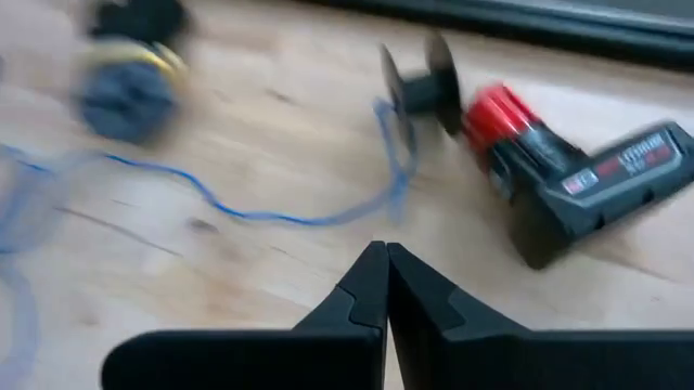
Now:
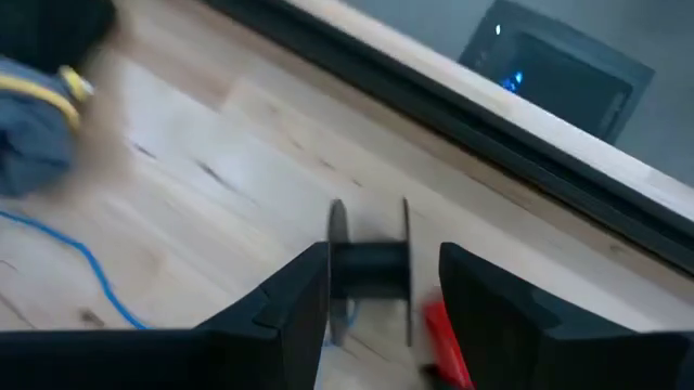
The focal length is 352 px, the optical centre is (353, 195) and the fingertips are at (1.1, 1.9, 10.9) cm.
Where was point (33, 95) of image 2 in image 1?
[143, 58]
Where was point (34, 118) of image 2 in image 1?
[150, 74]
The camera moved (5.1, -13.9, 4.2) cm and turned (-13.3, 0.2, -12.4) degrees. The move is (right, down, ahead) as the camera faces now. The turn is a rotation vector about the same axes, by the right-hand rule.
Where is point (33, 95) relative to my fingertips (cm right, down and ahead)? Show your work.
In image 1: (143, 58)
Lens distortion: small
With the camera's turn undone = (143, 58) rotated by (13.3, -0.2, 12.4) degrees = (159, -99)
Disparity in y = -99 − 95 = -194 px
Pixels from centre = -99 − 195 = -294 px
Depth = (focal length × move down − pixels from centre × move ahead) ÷ disparity = (352 × (-13.9) − (-294) × 4.2) ÷ (-194) = (-4892.8 − (-1234.8)) ÷ (-194) = -3658 ÷ (-194) = 18.9 cm
Right of the camera ≈ -17.5 cm
Down from the camera ≈ -5.4 cm
Offset = (right, down, depth) − fingertips = (-17.5, -5.4, 18.9) − (1.1, 1.9, 10.9) = (-18.6, -7.3, 8.0) cm
Would closing now pinch that exact spot? no
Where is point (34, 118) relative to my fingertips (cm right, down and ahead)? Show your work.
In image 1: (150, 74)
Lens distortion: small
With the camera's turn undone = (150, 74) rotated by (13.3, -0.2, 12.4) degrees = (165, -77)
Disparity in y = -77 − 118 = -195 px
Pixels from centre = -77 − 195 = -272 px
Depth = (focal length × move down − pixels from centre × move ahead) ÷ disparity = (352 × (-13.9) − (-272) × 4.2) ÷ (-195) = (-4892.8 − (-1142.4)) ÷ (-195) = -3750.4 ÷ (-195) = 19.2 cm
Right of the camera ≈ -17.7 cm
Down from the camera ≈ -4.3 cm
Offset = (right, down, depth) − fingertips = (-17.7, -4.3, 19.2) − (1.1, 1.9, 10.9) = (-18.8, -6.2, 8.3) cm
Would closing now pinch that exact spot? no
